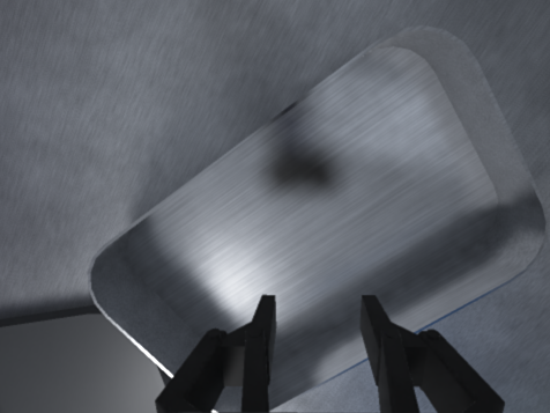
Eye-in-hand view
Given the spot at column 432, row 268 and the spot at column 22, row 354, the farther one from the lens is the spot at column 22, row 354.
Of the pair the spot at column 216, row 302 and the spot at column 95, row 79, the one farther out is the spot at column 216, row 302.
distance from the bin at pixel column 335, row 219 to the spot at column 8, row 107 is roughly 25 centimeters
